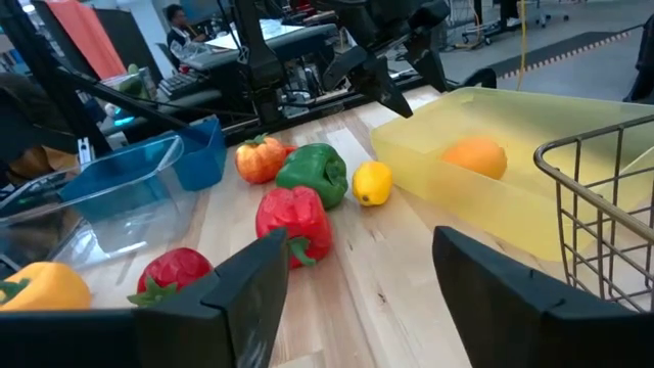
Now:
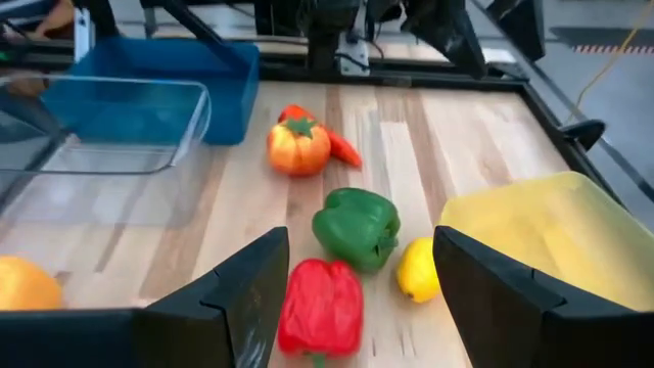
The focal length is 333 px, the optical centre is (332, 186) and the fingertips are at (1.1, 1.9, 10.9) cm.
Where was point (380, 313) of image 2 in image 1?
[350, 224]
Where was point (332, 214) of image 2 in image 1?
[288, 167]
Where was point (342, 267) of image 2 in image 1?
[300, 186]
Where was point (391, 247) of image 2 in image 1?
[343, 178]
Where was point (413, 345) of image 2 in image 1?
[382, 233]
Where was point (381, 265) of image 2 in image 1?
[340, 196]
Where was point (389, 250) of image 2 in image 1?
[343, 182]
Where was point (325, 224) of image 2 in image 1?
[284, 175]
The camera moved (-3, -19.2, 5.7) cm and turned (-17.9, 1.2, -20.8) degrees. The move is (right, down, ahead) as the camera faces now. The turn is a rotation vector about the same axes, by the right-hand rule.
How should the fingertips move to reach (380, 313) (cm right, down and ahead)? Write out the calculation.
In image 1: (350, 224)
Lens distortion: small
Corrected for the turn = (350, 224) rotated by (17.9, -1.2, 20.8) degrees = (347, 124)
Disparity in y = 124 - 313 = -189 px
Pixels from centre = 124 - 186 = -62 px
Depth = (focal length × move down - pixels from centre × move ahead) / disparity = (333 × (-19.2) - (-62) × 5.7) / (-189) = (-6393.6 - (-353.4)) / (-189) = -6040.2 / (-189) = 32.0 cm
Right of the camera = (x - centre x) × depth / focal length = (380 - 332) × 32.0 / 333 = 4.6 cm
Down from the camera = (y - centre y) × depth / focal length = (313 - 186) × 32.0 / 333 = 12.2 cm
From the fingertips = (right, down, depth) - fingertips = (4.6, 12.2, 32.0) - (1.1, 1.9, 10.9) = (3.5, 10.3, 21.1) cm
Between the fingers? no
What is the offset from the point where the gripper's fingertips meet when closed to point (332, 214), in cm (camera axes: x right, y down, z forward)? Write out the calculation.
In image 1: (288, 167)
Lens distortion: small
Corrected for the turn = (288, 167) rotated by (17.9, -1.2, 20.8) degrees = (308, 42)
Disparity in y = 42 - 214 = -172 px
Pixels from centre = 42 - 186 = -144 px
Depth = (focal length × move down - pixels from centre × move ahead) / disparity = (333 × (-19.2) - (-144) × 5.7) / (-172) = (-6393.6 - (-820.8)) / (-172) = -5572.8 / (-172) = 32.4 cm
Right of the camera = (x - centre x) × depth / focal length = (332 - 332) × 32.4 / 333 = 0.0 cm
Down from the camera = (y - centre y) × depth / focal length = (214 - 186) × 32.4 / 333 = 2.7 cm
From the fingertips = (right, down, depth) - fingertips = (0.0, 2.7, 32.4) - (1.1, 1.9, 10.9) = (-1.1, 0.8, 21.5) cm
Between the fingers? no
